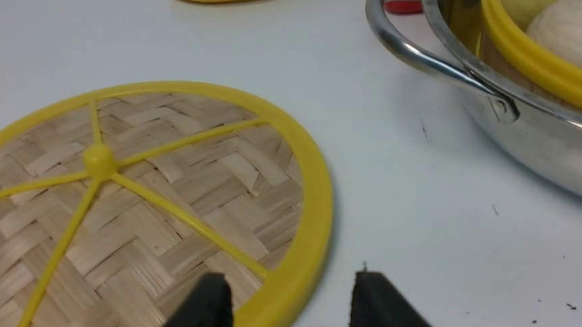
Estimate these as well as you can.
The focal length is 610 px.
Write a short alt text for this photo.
A round woven lid with a yellow rim lies on a white surface beside a shiny metal pot.

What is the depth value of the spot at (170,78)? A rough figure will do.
approx. 41 cm

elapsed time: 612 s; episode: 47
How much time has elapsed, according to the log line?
612 s

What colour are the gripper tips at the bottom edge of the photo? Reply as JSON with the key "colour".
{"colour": "black"}

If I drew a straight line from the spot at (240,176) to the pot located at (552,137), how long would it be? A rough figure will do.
approx. 14 cm

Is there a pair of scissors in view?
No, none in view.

